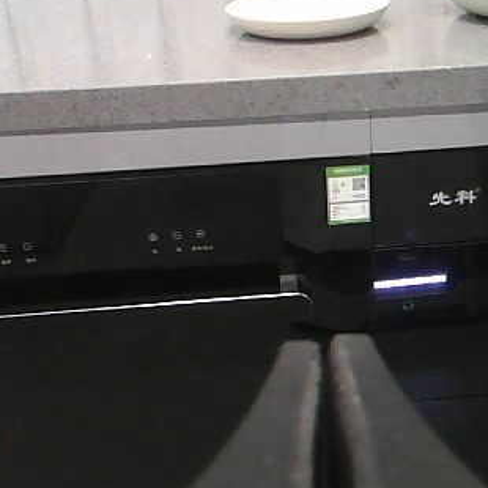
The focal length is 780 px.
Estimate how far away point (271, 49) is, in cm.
84.5
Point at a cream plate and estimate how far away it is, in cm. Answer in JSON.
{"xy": [348, 8], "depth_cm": 97.0}
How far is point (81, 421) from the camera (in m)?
0.89
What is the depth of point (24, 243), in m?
0.80
